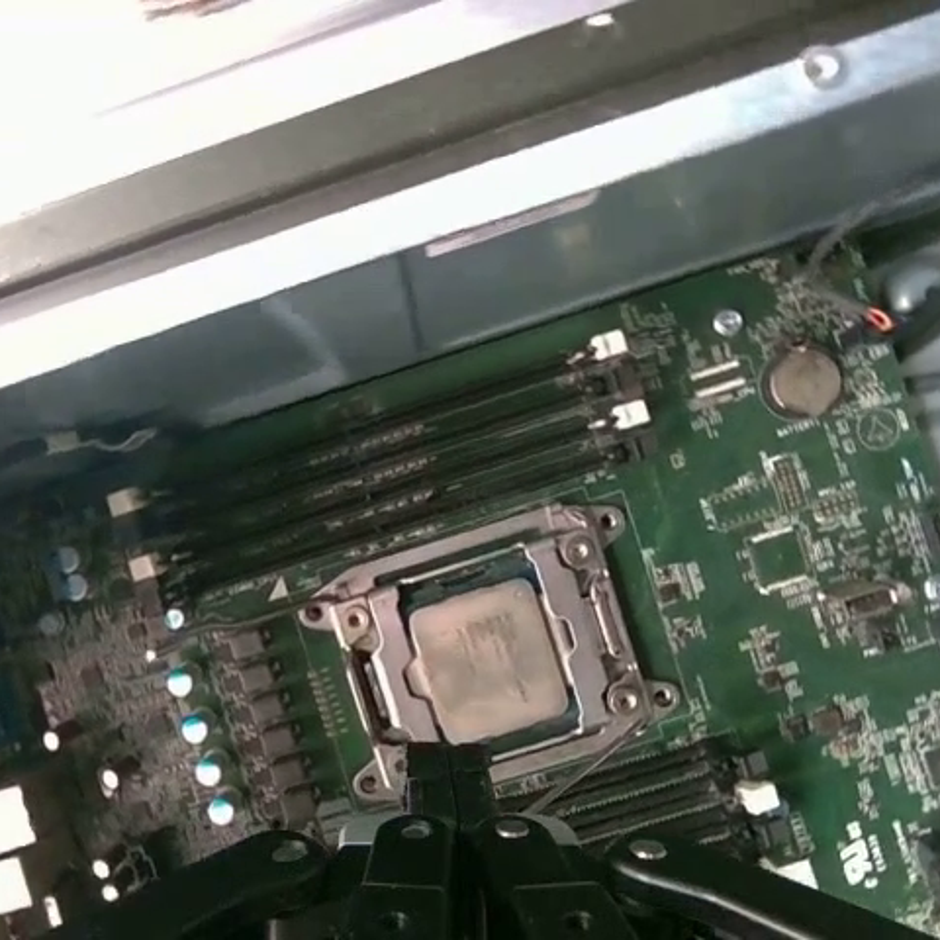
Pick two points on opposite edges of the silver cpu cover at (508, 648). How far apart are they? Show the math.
Physical size ~ 8.3 cm
Edges: (355, 697), (620, 613)
Size in pixels = sqrt((620 - 355)**2 + (697 - 613)**2) = 278 px
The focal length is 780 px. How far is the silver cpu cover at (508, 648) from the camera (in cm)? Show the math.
Depth = focal length * physical size / size in pixels = 780 * 8.3 / 278 = 23.3 cm
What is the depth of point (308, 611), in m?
0.242
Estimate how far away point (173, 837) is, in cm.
24.4
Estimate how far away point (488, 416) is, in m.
0.234
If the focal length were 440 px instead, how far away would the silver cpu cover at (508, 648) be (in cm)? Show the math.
Depth = focal length * physical size / size in pixels = 440 * 8.3 / 278 = 13.1 cm
